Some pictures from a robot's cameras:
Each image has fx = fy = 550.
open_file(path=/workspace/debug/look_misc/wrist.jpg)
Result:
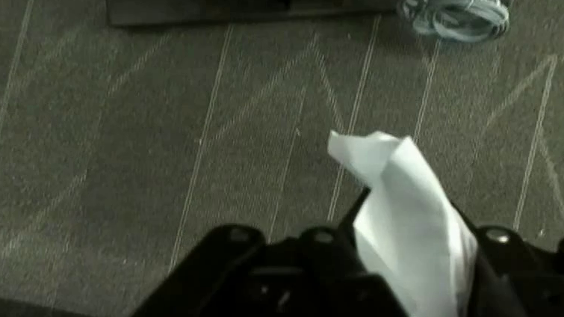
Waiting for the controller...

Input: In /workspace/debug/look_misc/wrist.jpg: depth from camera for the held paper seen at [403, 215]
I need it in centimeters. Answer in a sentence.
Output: The held paper seen at [403, 215] has a depth from the camera of 12.3 centimetres.
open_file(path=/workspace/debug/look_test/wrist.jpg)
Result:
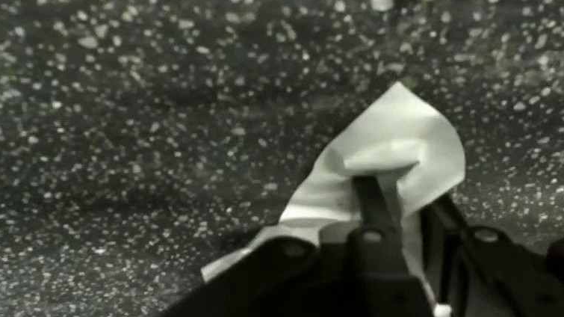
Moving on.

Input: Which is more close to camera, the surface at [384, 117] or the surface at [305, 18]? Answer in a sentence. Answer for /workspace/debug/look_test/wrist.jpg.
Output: For the surface at [384, 117] versus the surface at [305, 18], closer to the camera is the surface at [305, 18].
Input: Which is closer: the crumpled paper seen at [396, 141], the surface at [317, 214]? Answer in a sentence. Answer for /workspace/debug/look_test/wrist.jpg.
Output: Of the crumpled paper seen at [396, 141] and the surface at [317, 214], nearest the camera position is the crumpled paper seen at [396, 141].
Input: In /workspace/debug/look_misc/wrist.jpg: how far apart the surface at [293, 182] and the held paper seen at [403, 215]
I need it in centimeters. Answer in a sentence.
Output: From the surface at [293, 182] to the held paper seen at [403, 215] it is 76.0 centimetres.
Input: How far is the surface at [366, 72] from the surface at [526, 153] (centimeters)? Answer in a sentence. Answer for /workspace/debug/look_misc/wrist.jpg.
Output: A string stretched from the surface at [366, 72] to the surface at [526, 153] would measure 29.8 centimetres.
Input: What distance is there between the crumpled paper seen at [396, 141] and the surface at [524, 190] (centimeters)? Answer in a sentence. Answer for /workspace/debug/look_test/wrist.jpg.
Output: Going straight from the crumpled paper seen at [396, 141] to the surface at [524, 190] covers 5.5 centimetres.
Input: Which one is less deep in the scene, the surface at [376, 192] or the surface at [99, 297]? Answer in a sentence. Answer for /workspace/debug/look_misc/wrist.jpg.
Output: Out of the surface at [376, 192] and the surface at [99, 297], closest to the camera is the surface at [376, 192].
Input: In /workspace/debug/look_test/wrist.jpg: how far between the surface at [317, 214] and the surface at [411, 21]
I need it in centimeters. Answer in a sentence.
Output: Measured in 3D, the distance from the surface at [317, 214] to the surface at [411, 21] is 7.9 centimetres.
